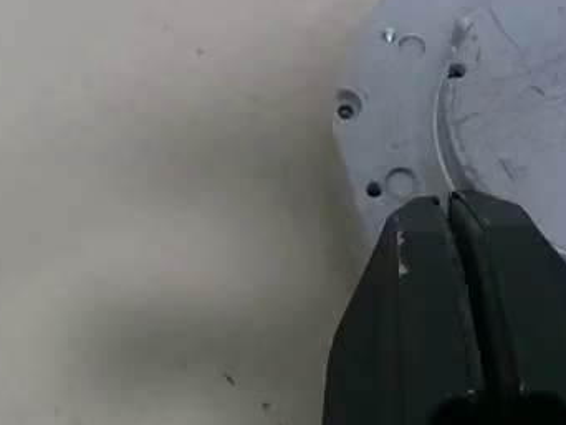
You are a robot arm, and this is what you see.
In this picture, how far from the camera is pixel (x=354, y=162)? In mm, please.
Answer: It's roughly 113 mm from the lens.
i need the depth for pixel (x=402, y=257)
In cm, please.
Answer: About 7.7 cm from the camera.
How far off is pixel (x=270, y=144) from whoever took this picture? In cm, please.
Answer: Around 13.5 cm.
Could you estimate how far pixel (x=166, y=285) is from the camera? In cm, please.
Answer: Roughly 12.6 cm from the viewpoint.
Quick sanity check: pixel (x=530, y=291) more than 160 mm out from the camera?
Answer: Nope.
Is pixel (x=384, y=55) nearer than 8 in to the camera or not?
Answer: Yep.
